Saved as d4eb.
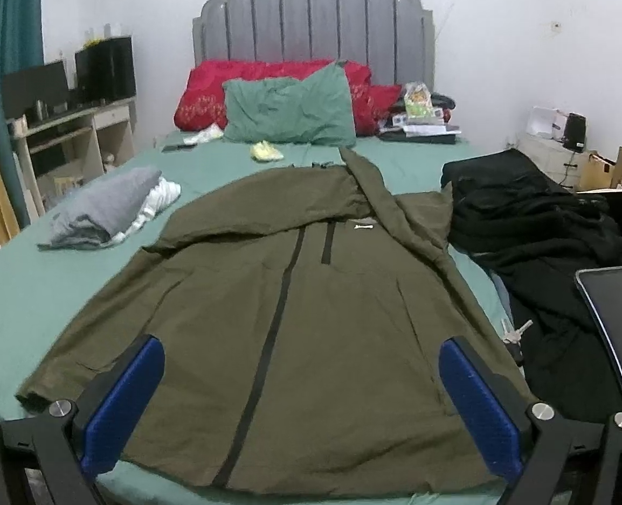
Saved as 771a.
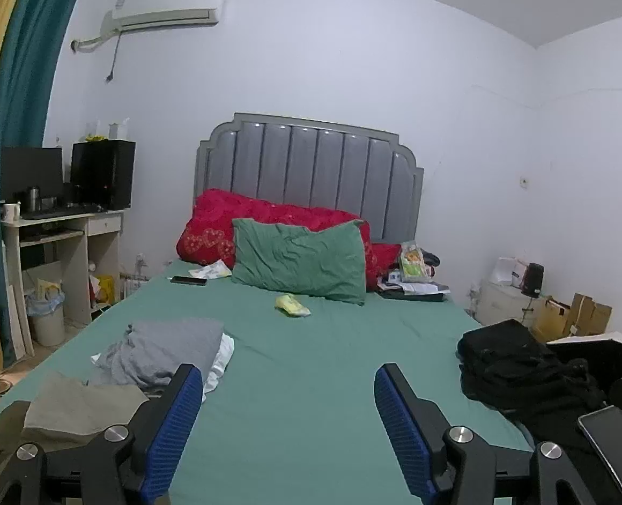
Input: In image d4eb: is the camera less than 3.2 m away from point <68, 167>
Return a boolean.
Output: true
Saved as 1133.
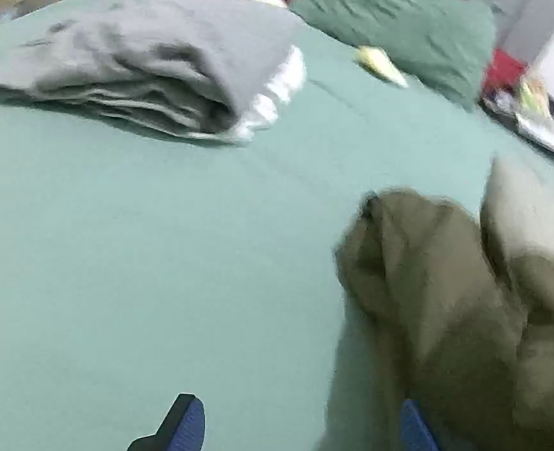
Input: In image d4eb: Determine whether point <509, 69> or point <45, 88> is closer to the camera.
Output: point <45, 88>
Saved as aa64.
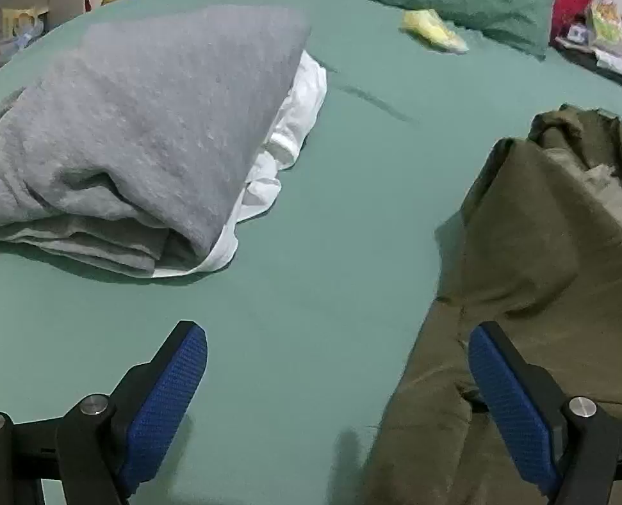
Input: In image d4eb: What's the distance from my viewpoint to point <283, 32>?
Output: roughly 1.63 m
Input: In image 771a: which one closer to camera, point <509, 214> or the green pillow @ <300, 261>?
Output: the green pillow @ <300, 261>
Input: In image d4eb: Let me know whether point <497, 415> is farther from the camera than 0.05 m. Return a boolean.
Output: true
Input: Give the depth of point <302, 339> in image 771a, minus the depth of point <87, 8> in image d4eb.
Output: -0.50 m
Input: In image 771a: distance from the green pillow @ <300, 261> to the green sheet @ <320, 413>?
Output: roughly 0.87 m
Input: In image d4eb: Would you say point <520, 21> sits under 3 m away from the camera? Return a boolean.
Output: true
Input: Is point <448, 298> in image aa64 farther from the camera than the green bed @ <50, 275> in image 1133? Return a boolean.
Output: true
